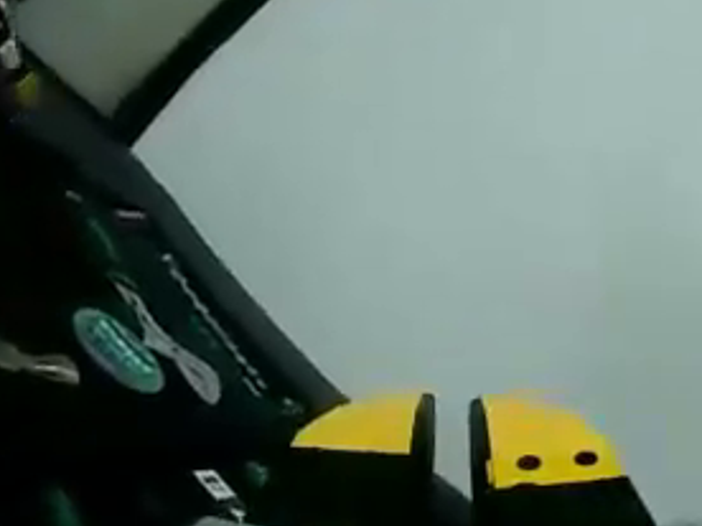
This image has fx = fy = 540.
Input: Judge whether the surface at column 644, row 156 lies more than 100 centimetres away from the camera.
Output: no
Input: Judge whether the surface at column 329, row 194 lies more than 40 centimetres away from the camera.
Output: yes
Input: Judge whether the surface at column 288, row 102 lies more than 40 centimetres away from the camera.
Output: yes
Input: Judge whether the surface at column 321, row 80 lies more than 190 centimetres away from the camera.
Output: no
Input: Judge whether the surface at column 403, row 146 lies more than 200 centimetres away from the camera.
Output: no
Input: Judge whether the surface at column 258, row 72 lies more than 220 centimetres away from the camera.
Output: no
Input: Could you estimate how far the surface at column 225, row 158 is from the camera? Reply in plain English.
Output: 88.2 centimetres or so.
